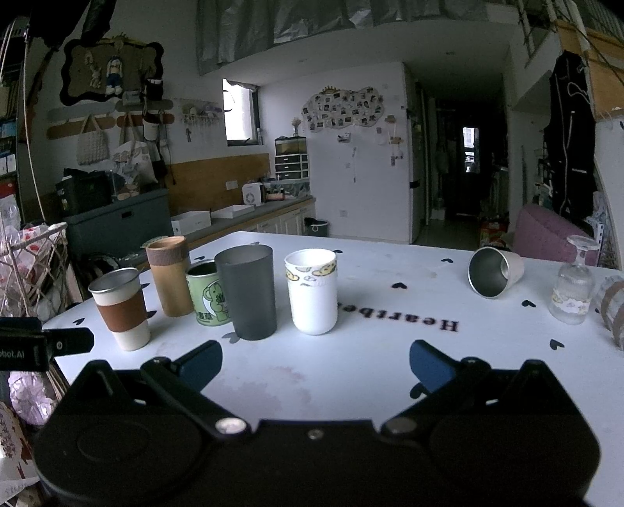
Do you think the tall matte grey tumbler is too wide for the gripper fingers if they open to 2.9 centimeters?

yes

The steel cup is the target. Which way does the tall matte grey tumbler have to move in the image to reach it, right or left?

right

